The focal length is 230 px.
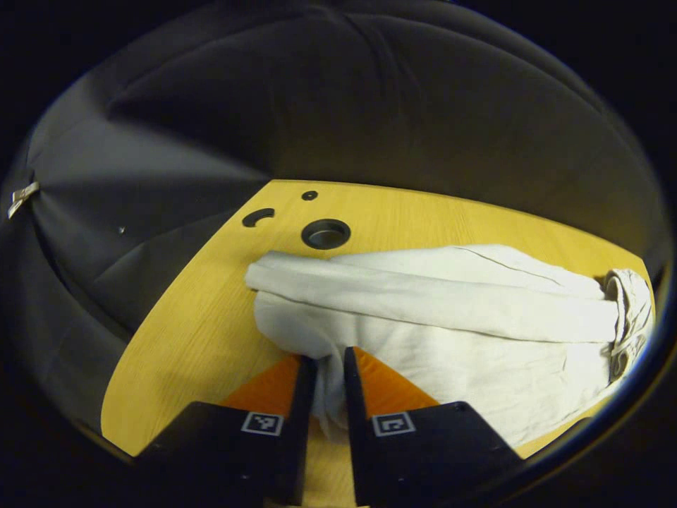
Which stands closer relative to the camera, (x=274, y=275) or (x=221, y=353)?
(x=221, y=353)

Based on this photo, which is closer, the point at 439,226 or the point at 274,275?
the point at 274,275

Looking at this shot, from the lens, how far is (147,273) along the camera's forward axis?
1.056 ft

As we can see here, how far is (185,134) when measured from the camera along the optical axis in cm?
22.0

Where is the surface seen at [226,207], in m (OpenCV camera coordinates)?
(-0.186, -0.088, 0.335)

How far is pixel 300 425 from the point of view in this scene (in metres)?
0.059

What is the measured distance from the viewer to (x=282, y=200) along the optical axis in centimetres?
28.9

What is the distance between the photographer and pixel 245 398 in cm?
7.2

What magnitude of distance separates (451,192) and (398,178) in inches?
3.12

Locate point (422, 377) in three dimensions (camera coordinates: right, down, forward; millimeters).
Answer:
(51, 83, 109)

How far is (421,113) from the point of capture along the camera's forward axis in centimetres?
17.6

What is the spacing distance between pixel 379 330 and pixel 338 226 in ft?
0.456

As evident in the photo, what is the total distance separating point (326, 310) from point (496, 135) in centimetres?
26.4

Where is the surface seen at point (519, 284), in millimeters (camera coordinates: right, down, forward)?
(164, 30, 154)

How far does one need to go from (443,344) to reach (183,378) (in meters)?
0.185

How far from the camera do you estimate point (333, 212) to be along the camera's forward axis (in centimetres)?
26.0

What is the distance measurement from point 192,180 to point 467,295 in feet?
1.263

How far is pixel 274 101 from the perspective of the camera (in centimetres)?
18.7

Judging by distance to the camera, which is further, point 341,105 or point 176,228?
point 176,228

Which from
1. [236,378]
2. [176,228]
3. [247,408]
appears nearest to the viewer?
[247,408]

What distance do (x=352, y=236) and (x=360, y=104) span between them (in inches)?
6.35

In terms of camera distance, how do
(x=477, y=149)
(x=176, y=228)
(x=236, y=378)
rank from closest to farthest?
1. (x=236, y=378)
2. (x=477, y=149)
3. (x=176, y=228)

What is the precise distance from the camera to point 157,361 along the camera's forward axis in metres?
0.115
